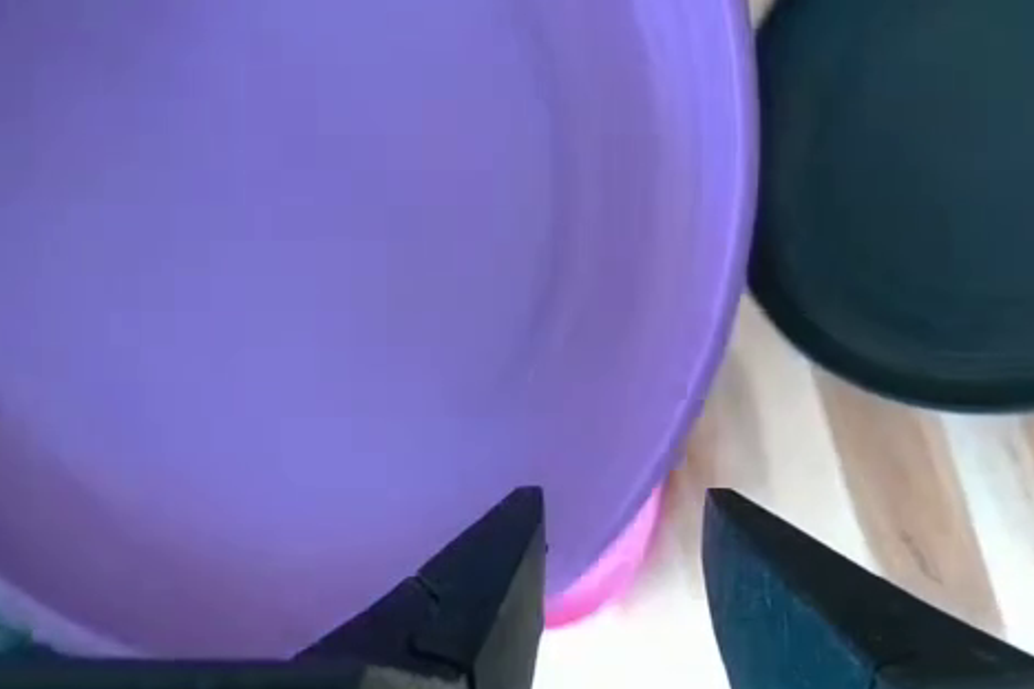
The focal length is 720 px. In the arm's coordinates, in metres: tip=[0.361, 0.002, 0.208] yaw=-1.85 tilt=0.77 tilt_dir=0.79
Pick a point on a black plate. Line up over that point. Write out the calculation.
Black plate: at (1013, 226)
Going straight down, the gripper lands at: (962, 439)
Offset right in the picture: about 0.018 m
Offset up in the picture: about 0.077 m
Picture right, in the arm's axes = (cos(yaw), sin(yaw)) = (cos(-1.85), sin(-1.85)) = (-0.276, -0.961)
Picture up, in the arm's axes = (-sin(yaw), cos(yaw)) = (0.961, -0.276)
Move = offset right * picture right + offset up * picture up = 0.018 * (-0.276, -0.961) + 0.077 * (0.961, -0.276) = (0.069, -0.039) m
Goal = tip + move = (0.361, 0.002) + (0.069, -0.039) = (0.430, -0.037) m
Distance to move = sqrt(0.069^2 + (-0.039)^2) = 0.079 m
Already lined up (within 0.02 m)? 0.079 >= 0.02, so no
